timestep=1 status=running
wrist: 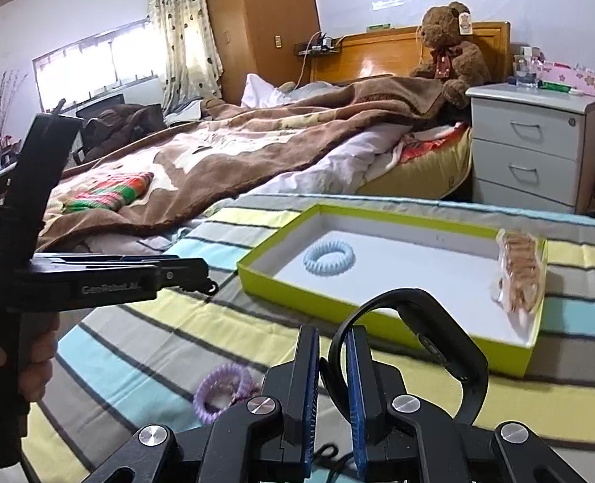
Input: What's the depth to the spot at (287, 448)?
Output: 65 mm
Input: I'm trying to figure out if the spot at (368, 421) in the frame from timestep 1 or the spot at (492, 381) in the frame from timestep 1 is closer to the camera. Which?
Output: the spot at (368, 421) in the frame from timestep 1
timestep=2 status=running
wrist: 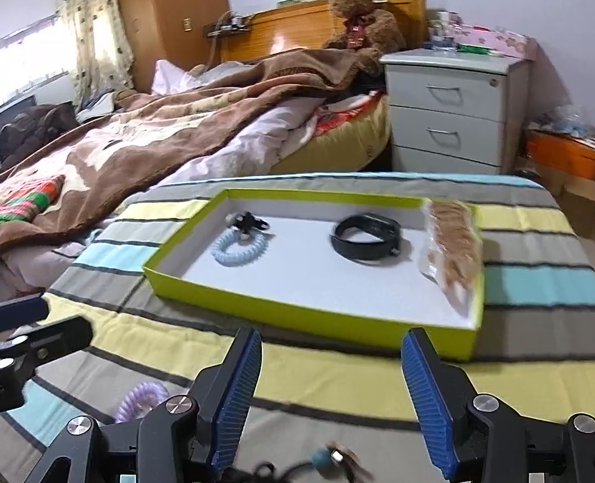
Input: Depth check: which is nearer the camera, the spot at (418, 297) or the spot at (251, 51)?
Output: the spot at (418, 297)
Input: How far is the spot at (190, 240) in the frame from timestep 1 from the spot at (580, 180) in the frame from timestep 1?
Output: 1012 mm
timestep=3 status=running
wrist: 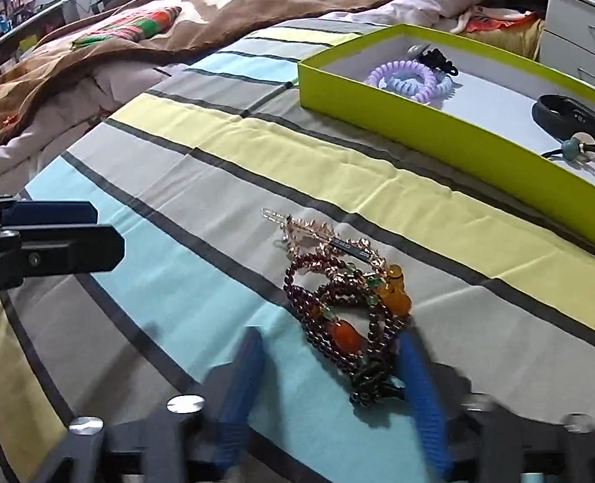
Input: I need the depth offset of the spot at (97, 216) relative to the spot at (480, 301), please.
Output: 53 mm
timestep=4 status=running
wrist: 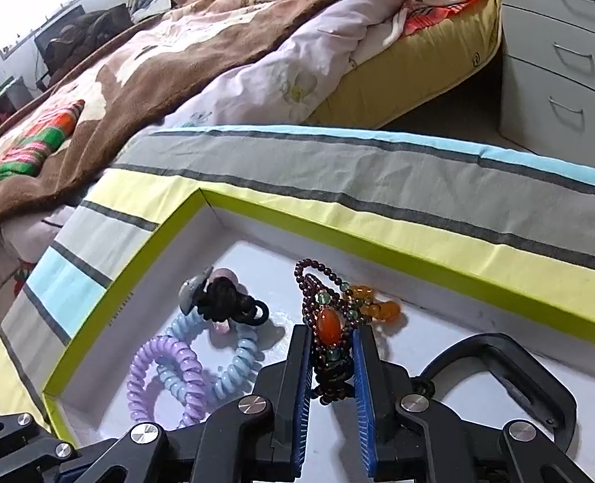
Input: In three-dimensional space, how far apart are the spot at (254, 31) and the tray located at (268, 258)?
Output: 680 mm
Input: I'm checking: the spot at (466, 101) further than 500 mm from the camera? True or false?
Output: true
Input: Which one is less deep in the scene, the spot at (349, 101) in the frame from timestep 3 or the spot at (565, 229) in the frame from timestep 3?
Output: the spot at (565, 229) in the frame from timestep 3
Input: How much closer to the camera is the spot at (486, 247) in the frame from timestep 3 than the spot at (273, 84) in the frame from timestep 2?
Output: 954 mm
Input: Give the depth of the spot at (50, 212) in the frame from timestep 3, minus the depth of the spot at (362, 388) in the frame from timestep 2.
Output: -43 mm
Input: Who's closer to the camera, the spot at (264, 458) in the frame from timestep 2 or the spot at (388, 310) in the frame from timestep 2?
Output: the spot at (264, 458) in the frame from timestep 2
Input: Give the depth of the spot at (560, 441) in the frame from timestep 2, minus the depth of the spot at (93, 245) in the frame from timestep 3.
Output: -64 mm
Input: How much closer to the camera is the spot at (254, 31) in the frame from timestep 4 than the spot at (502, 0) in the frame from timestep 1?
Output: 372 mm
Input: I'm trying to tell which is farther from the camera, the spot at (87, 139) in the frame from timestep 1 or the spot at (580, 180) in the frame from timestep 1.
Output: the spot at (87, 139) in the frame from timestep 1
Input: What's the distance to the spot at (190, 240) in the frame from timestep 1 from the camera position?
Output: 500 mm
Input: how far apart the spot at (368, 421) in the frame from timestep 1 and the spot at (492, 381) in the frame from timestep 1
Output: 193 mm
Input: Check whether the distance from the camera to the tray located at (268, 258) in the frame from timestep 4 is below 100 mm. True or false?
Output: false
